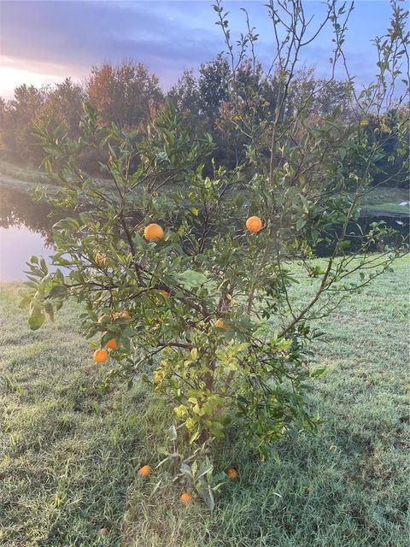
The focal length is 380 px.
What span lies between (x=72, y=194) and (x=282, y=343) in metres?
0.99

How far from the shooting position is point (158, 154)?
1342mm

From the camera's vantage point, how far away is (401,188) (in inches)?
843

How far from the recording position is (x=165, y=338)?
163cm

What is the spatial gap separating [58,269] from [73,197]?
38 centimetres

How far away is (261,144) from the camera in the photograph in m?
1.88

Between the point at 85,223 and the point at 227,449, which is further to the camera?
the point at 227,449

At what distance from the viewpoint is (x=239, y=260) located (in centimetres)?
151

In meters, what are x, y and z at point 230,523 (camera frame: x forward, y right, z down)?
(1.56, 0.10, 1.03)

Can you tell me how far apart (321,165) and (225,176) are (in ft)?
1.92

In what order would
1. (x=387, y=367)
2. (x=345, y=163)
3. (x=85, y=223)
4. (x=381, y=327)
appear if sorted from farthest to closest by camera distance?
1. (x=381, y=327)
2. (x=387, y=367)
3. (x=345, y=163)
4. (x=85, y=223)

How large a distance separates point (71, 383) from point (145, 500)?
1064mm

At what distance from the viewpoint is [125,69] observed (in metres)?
18.6

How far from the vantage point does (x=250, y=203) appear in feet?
5.14

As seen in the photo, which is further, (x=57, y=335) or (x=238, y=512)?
(x=57, y=335)

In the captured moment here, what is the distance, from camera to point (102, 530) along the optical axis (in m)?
1.53

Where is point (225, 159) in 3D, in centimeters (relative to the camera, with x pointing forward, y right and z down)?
(1531, 85, -461)

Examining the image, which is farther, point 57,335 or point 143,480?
point 57,335

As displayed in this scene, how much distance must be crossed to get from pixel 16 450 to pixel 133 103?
18.9m

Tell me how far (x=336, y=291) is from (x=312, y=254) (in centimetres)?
23

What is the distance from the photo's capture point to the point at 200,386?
1.67 meters

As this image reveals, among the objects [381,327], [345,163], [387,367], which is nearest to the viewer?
[345,163]

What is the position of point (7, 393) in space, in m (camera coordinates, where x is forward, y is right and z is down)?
(2.39, -1.25, 0.76)
